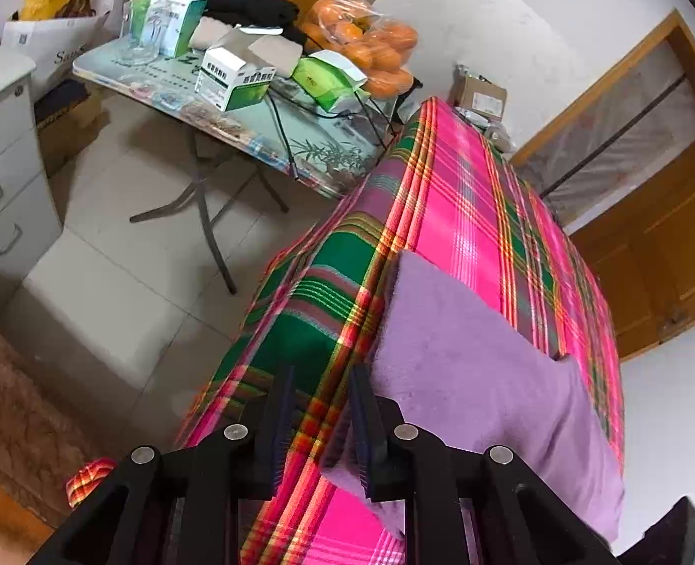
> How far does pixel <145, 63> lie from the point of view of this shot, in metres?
Approximately 0.350 m.
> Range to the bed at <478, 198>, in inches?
About 14.3 in.
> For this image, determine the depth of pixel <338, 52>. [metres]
It's roughly 0.541 m from the lens.
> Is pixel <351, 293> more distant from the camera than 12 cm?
yes
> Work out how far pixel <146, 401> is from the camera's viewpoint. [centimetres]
That's 62.8 cm.
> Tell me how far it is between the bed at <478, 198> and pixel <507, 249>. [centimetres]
Roughly 7.4 cm.
